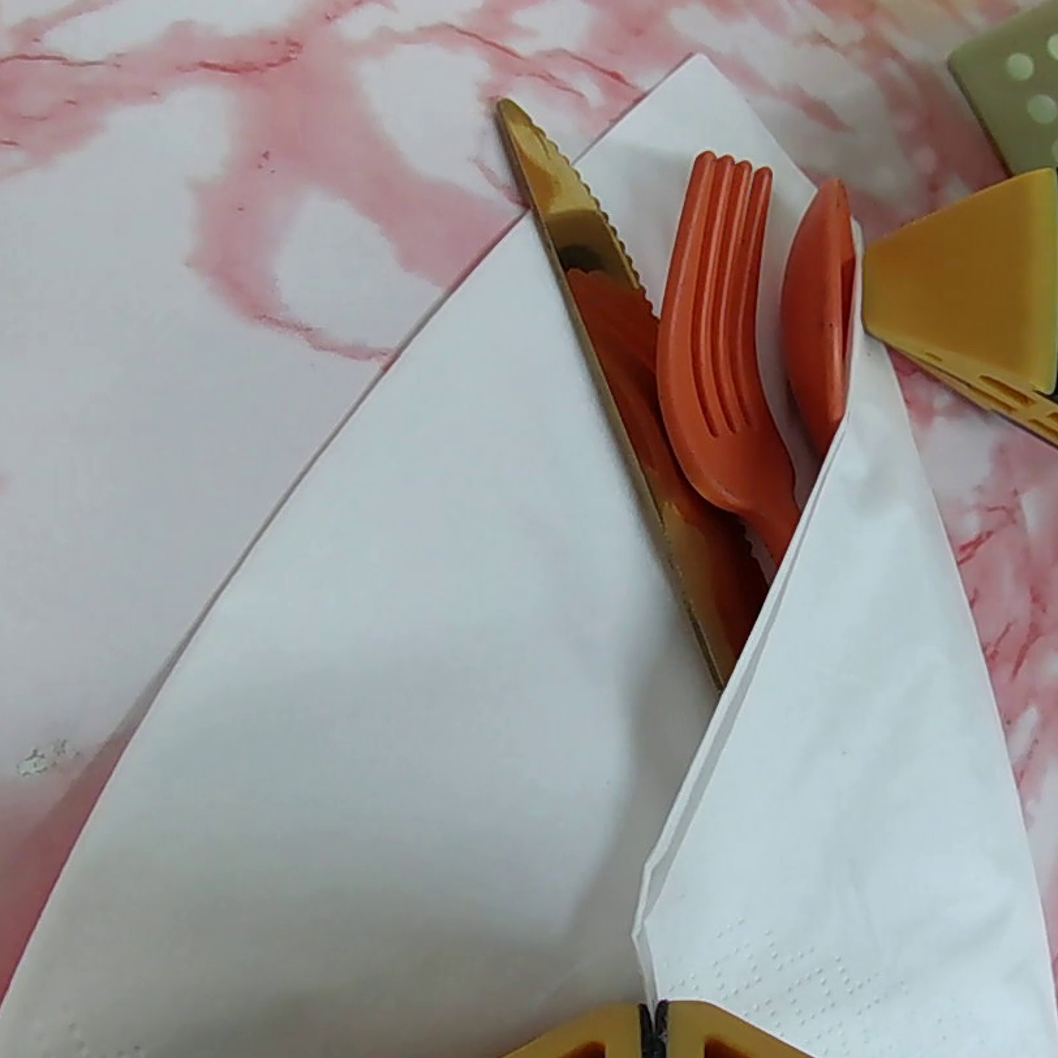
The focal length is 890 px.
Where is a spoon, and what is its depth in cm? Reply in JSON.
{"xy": [820, 313], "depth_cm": 12.1}
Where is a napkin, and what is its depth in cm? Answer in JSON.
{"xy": [856, 743], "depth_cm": 12.4}
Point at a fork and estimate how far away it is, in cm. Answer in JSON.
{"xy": [715, 365], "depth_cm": 11.4}
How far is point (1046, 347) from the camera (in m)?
0.113
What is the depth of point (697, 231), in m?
0.116
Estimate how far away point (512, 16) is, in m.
0.108
